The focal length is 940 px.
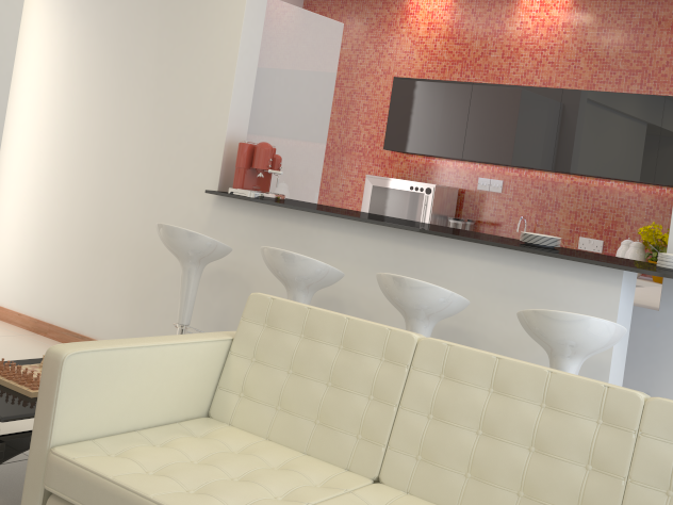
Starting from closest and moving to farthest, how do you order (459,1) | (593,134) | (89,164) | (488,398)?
(488,398)
(89,164)
(593,134)
(459,1)

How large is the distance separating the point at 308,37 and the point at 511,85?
6.60 feet

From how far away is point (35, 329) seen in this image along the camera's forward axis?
6757 millimetres

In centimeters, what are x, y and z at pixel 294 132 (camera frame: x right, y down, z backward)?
(-29, -84, -654)

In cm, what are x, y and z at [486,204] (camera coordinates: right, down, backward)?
(129, -42, -816)

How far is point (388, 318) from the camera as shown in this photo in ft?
16.5

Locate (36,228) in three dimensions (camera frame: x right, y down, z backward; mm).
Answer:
(-2156, -175, -6813)

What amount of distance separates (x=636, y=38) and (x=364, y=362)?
5.07 metres

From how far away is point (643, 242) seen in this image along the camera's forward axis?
709cm

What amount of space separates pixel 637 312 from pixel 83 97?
156 inches

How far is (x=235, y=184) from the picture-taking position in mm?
5606

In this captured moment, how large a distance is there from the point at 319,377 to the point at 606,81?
4993 mm

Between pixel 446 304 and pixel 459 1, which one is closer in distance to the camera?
pixel 446 304

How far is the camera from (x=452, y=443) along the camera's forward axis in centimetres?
311

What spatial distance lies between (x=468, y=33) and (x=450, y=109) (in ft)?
2.68

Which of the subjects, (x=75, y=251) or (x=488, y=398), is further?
(x=75, y=251)

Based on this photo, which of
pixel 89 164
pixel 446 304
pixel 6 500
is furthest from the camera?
pixel 89 164

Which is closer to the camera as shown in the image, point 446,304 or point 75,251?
point 446,304

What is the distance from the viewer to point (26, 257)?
687 cm

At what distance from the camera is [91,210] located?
6.47 meters

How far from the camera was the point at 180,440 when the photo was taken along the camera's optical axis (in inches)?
132

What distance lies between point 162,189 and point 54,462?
10.5 feet

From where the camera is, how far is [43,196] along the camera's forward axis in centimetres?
678
